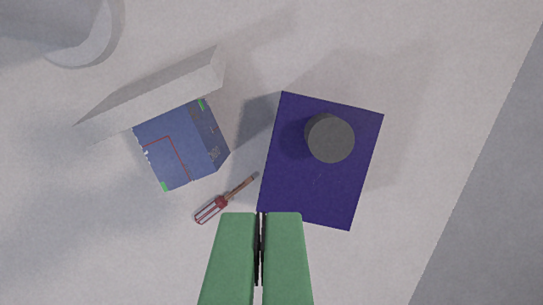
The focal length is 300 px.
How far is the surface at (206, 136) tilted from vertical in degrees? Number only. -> 0
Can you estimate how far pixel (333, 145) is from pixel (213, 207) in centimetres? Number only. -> 17.4
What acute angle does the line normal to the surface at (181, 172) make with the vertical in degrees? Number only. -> 0
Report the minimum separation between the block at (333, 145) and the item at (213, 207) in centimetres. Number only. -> 0.8
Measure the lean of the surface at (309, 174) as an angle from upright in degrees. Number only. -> 90
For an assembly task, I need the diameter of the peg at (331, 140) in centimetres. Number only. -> 3.4
